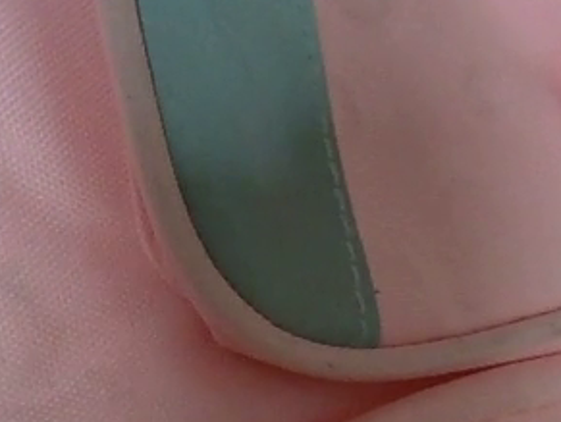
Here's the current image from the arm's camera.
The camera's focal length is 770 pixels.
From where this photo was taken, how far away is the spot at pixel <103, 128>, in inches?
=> 4.4 inches
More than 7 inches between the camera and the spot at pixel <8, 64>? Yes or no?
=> No
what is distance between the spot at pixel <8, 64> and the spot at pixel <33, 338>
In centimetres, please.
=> 3.7 centimetres
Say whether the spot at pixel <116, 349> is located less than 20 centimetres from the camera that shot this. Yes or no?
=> Yes
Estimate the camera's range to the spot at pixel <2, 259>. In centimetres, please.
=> 10.2 centimetres
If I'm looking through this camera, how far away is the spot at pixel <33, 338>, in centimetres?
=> 10.2 centimetres
